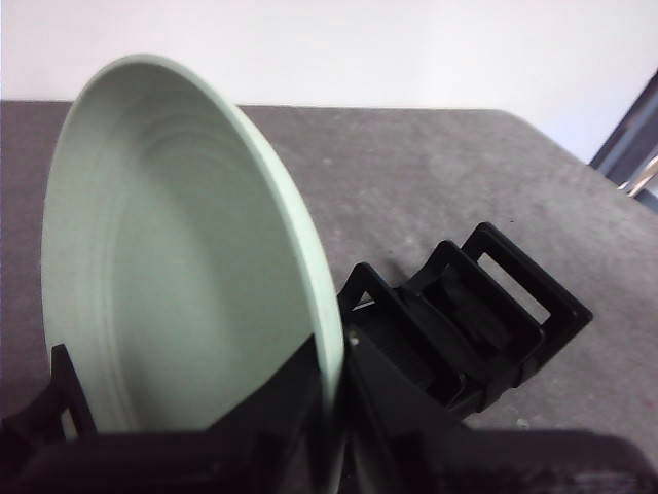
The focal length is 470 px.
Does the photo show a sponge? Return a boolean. False
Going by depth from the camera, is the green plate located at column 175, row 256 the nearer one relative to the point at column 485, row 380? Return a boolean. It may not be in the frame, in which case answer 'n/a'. True
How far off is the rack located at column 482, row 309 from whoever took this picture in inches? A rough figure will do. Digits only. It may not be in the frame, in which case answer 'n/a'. 16
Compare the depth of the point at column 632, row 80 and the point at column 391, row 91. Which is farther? point at column 632, row 80
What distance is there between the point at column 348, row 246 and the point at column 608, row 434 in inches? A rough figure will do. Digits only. 11
